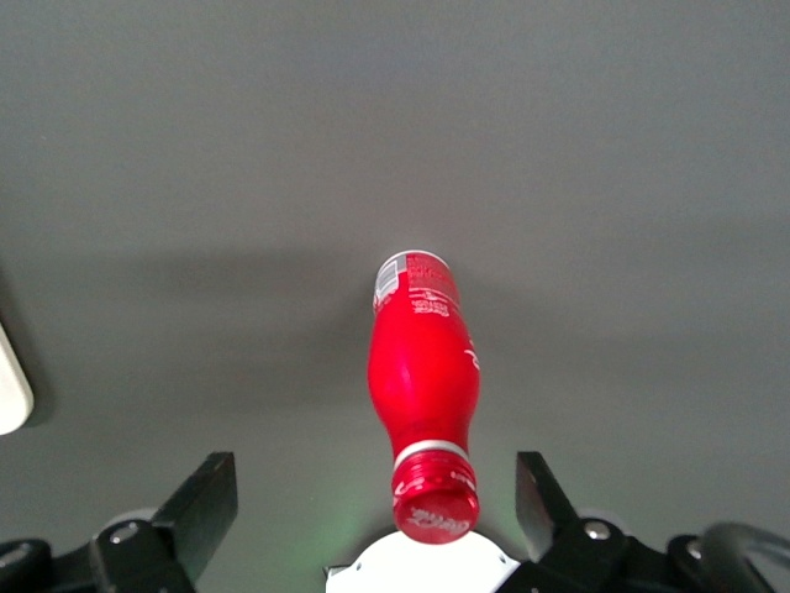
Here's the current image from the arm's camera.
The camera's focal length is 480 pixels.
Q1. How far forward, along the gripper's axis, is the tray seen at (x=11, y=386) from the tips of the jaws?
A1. 17.7 centimetres from the fingertips.

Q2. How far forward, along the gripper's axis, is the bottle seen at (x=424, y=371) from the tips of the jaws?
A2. 3.0 centimetres from the fingertips.

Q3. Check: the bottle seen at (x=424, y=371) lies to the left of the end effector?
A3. Nope

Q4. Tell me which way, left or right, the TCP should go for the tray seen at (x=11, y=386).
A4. Left, I think.

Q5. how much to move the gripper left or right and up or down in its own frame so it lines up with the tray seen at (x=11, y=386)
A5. Go 26.9 centimetres to the left and 3.3 centimetres down.

